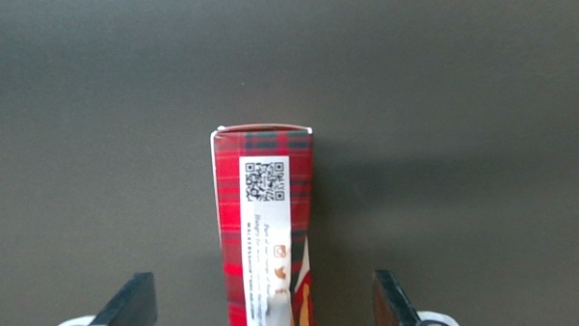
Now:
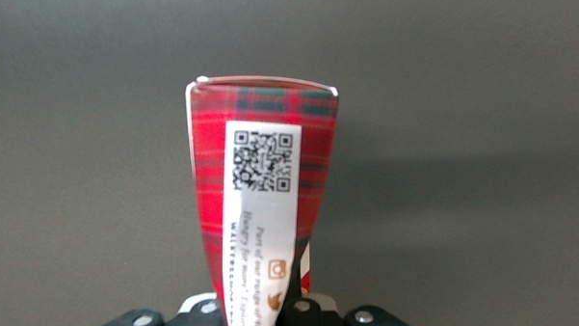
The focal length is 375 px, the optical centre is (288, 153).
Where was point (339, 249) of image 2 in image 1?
[333, 235]
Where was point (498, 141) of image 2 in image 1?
[475, 131]
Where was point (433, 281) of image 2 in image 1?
[419, 261]
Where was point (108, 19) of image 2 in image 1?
[111, 26]
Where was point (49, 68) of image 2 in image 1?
[56, 73]
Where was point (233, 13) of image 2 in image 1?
[229, 19]
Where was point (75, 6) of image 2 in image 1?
[79, 14]
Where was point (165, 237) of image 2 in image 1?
[170, 229]
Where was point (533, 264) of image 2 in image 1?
[509, 243]
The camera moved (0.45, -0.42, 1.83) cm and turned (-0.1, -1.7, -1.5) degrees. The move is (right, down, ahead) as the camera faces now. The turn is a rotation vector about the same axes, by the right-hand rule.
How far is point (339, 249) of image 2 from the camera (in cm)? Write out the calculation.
Same point in image 1: (333, 235)
Lens distortion: small
Corrected for the turn = (333, 235) rotated by (0.1, 1.7, 1.5) degrees = (342, 236)
Disparity in y = 236 - 249 = -13 px
Pixels from centre = 236 - 153 = 83 px
Depth = (focal length · move down - pixels from centre · move ahead) / disparity = (375 · (-0.42) - 83 · 1.83) / (-13) = (-157.5 - 151.89) / (-13) = -309.39 / (-13) = 23.8 cm
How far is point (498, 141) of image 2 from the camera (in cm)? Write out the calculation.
Same point in image 1: (475, 131)
Lens distortion: small
Corrected for the turn = (475, 131) rotated by (0.1, 1.7, 1.5) degrees = (490, 135)
Disparity in x = 490 - 498 = -8 px, too small to triangulate
Estimated depth ≈ 23.5 cm
